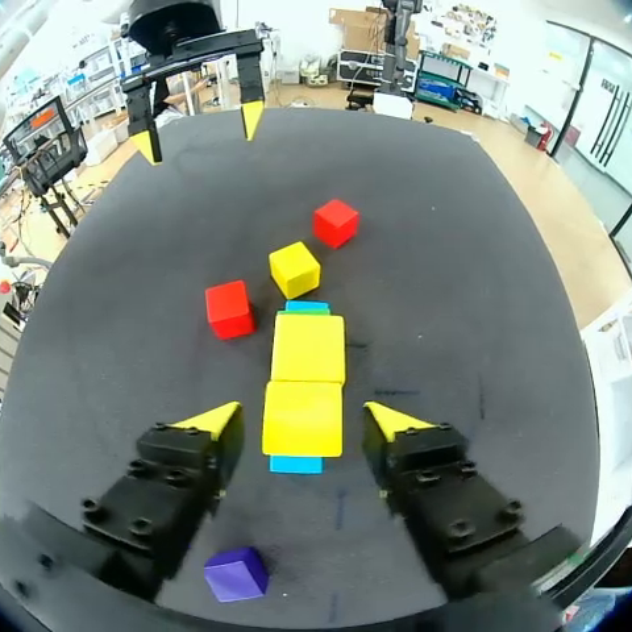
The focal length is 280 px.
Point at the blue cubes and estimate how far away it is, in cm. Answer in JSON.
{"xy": [295, 464], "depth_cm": 14.3}
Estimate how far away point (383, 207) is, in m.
0.292
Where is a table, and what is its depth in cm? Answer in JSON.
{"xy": [461, 263], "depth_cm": 25.2}
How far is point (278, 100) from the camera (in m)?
2.389
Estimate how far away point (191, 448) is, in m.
0.068
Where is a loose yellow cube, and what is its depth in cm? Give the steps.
Location: (292, 269)
Edge pixels: (284, 247), (306, 292)
Apparent size = sqrt((306 - 284)**2 + (292 - 247)**2) = 50 px
Real size ~ 4.0 cm
Depth = focal length * real size / apparent size = 280 * 4.0 / 50 = 22.4 cm
